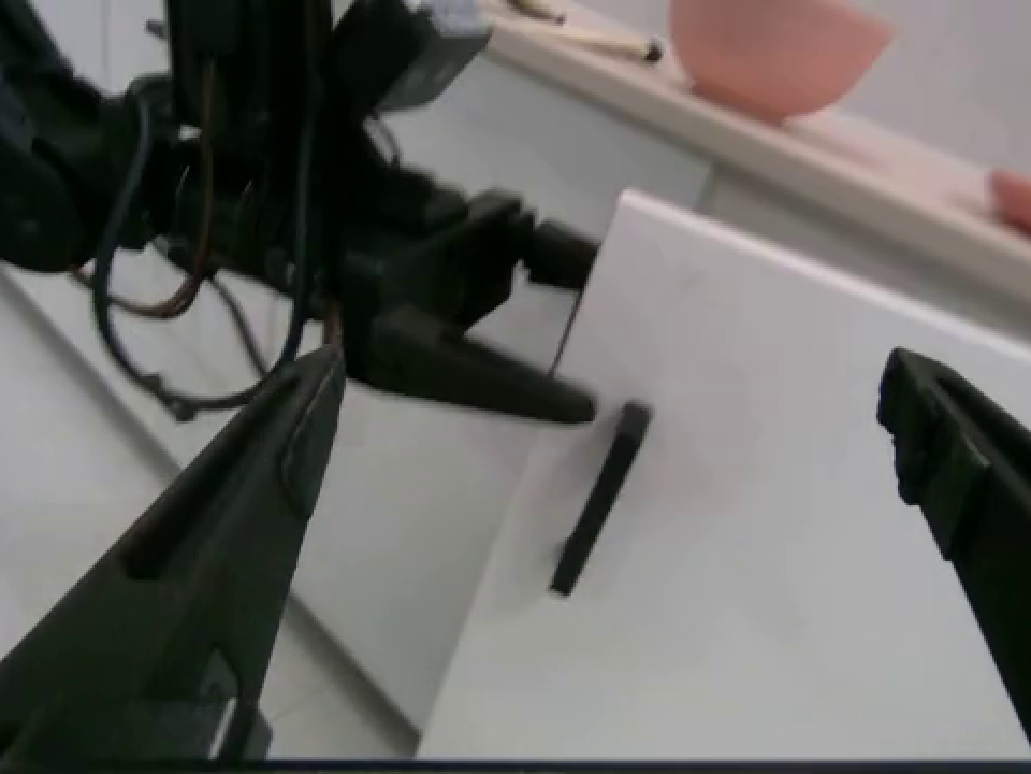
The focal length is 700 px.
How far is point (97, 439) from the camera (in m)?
1.050
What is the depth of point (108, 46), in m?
0.832
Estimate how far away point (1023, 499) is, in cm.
8.6
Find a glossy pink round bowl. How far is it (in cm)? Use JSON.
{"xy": [778, 54], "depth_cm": 40.0}
